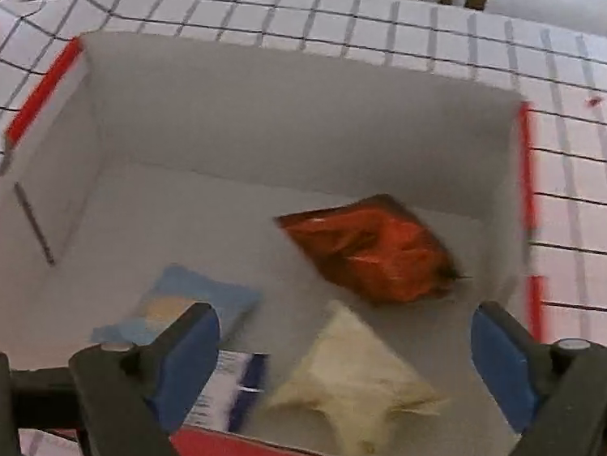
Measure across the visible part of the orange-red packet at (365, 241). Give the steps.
Actual size: about 5.7 cm
Opposite edges: (357, 202), (379, 304)
Size in the image = sqrt((379 - 357)^2 + (304 - 202)^2) = 104 px
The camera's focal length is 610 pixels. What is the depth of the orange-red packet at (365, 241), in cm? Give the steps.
Depth = focal length * actual size / size in the image = 610 * 5.7 / 104 = 33.4 cm
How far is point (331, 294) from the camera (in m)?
0.356
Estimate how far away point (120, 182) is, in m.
0.400
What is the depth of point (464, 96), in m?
0.339
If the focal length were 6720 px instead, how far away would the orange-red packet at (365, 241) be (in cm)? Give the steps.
Depth = focal length * actual size / size in the image = 6720 * 5.7 / 104 = 368.3 cm
